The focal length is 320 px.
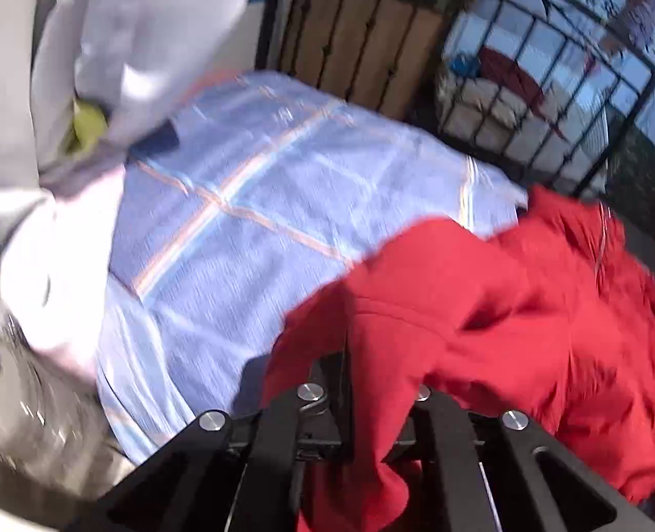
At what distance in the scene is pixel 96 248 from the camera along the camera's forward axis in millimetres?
280

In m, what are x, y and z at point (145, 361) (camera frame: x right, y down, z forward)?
(-0.163, 0.085, 0.237)

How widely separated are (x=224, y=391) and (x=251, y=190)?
10.02 inches

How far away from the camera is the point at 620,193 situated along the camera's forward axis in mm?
1817

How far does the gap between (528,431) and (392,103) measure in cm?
110.8

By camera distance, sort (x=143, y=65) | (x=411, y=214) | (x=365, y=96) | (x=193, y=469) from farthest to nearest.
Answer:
(x=365, y=96), (x=411, y=214), (x=143, y=65), (x=193, y=469)

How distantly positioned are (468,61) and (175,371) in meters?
1.931

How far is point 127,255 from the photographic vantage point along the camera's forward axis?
0.291 meters

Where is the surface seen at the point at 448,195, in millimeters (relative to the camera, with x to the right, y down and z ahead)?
(182, -106, 443)

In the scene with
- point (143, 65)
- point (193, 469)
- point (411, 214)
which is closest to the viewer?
point (193, 469)

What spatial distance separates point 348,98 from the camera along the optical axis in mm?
1016

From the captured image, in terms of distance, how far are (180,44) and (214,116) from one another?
0.208 m

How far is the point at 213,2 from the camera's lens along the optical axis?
9.69 inches

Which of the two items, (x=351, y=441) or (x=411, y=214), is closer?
(x=351, y=441)

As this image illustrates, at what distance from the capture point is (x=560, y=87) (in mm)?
1336

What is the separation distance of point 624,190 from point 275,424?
3.160 m

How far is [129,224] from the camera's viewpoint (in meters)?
0.313

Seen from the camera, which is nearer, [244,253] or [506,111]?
[244,253]

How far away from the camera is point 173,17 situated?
230 mm

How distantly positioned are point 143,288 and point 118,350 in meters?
0.068

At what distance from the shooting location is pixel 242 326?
27.9cm

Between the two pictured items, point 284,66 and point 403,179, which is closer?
point 403,179

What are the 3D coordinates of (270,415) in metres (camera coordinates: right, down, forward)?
(-0.016, 0.039, 0.075)
